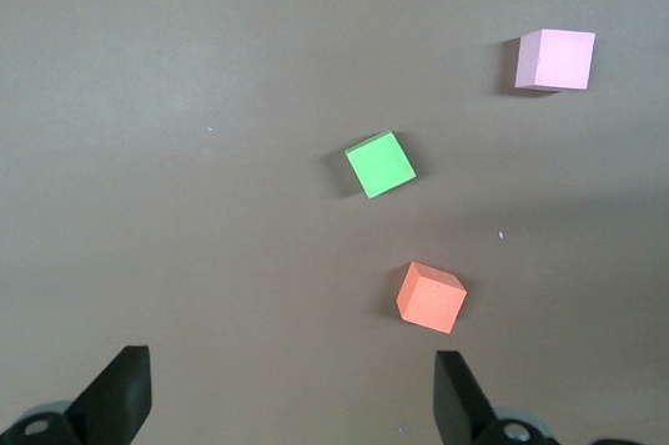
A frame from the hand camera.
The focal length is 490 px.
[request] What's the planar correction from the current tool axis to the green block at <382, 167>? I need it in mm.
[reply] Shift 78 mm right and 56 mm up.
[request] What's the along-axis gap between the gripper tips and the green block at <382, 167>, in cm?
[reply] 40.4 cm along the approach axis.
